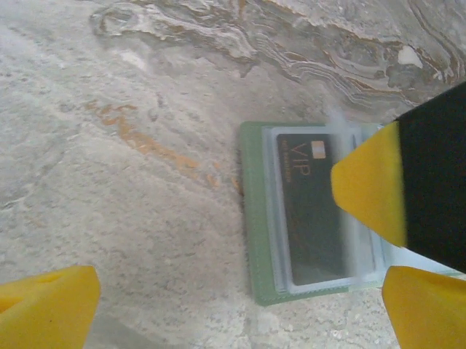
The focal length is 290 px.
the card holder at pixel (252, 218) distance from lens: 162 millimetres
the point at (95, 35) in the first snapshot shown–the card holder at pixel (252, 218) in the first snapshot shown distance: 145 millimetres
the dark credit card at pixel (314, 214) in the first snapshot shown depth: 163 millimetres
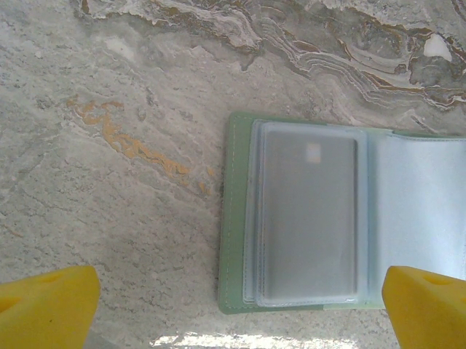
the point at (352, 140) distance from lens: 171 millimetres
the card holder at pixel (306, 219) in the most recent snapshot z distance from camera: 161 millimetres
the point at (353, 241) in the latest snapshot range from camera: 165 millimetres
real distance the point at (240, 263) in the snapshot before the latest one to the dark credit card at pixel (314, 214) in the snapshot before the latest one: 50 millimetres
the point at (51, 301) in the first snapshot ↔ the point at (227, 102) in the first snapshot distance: 139 millimetres
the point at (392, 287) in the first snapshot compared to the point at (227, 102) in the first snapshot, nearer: The point at (392, 287) in the first snapshot
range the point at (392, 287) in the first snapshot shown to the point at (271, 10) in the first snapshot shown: 191 millimetres
